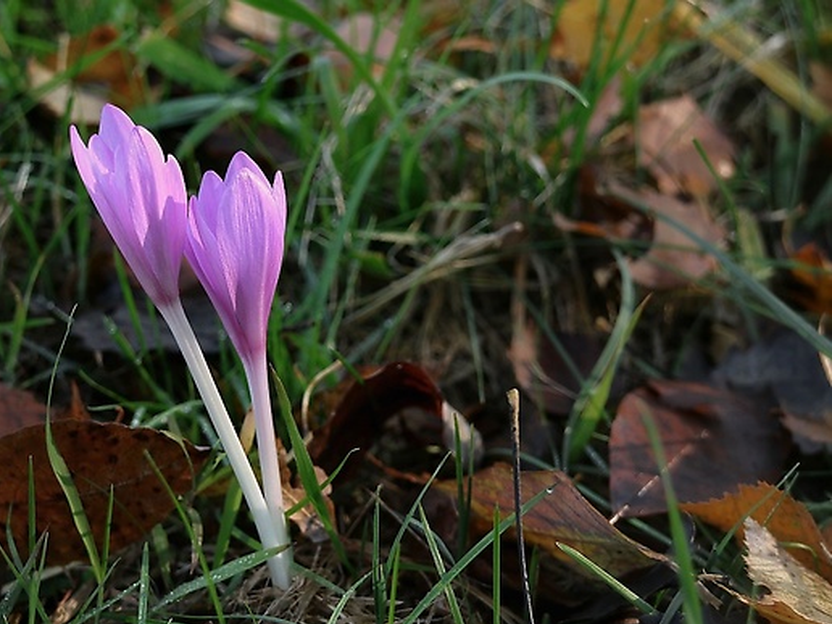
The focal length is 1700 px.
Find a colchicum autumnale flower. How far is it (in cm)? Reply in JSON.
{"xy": [157, 265], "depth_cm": 44.5}
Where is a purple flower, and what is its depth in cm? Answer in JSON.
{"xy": [244, 286], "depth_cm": 44.8}
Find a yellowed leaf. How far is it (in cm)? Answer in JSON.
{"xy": [682, 147], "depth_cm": 68.2}
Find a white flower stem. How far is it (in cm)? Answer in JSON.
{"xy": [232, 442], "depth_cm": 45.8}
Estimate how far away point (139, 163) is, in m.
0.430
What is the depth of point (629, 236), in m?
0.641
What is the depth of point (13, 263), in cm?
62.2
